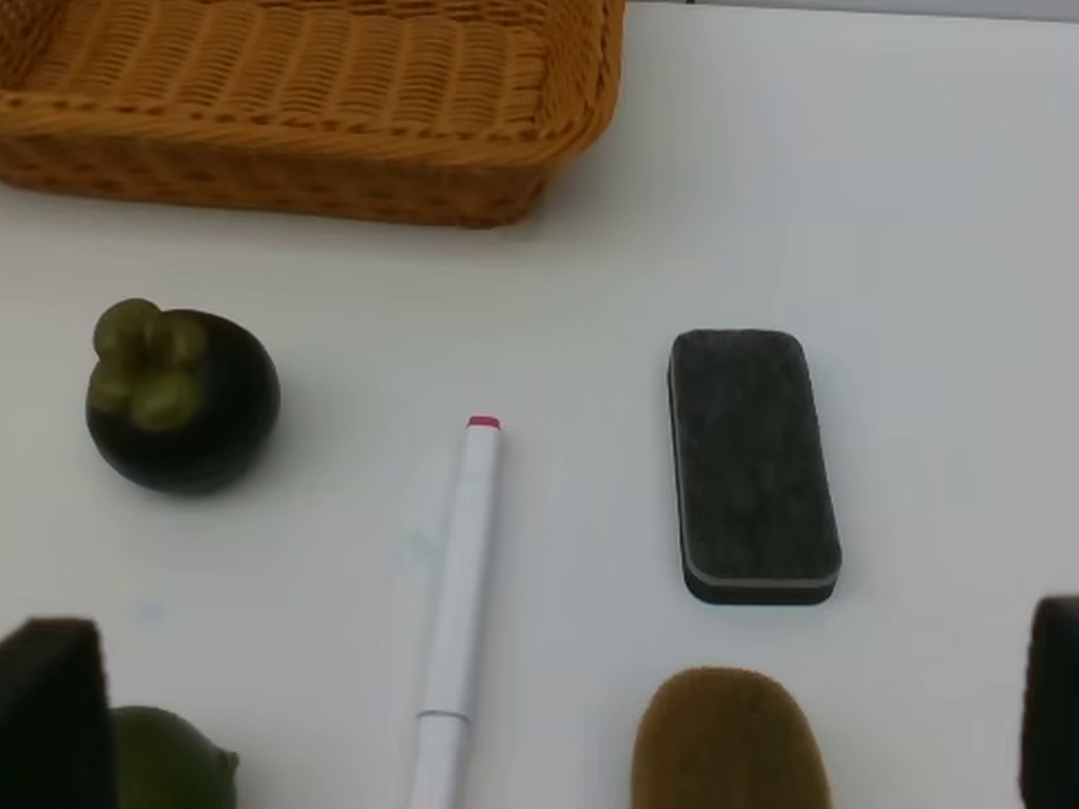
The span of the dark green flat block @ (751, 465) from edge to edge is 5.0cm.
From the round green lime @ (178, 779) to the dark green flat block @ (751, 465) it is 21.1cm.
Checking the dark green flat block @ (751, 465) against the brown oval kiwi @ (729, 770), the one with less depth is the brown oval kiwi.
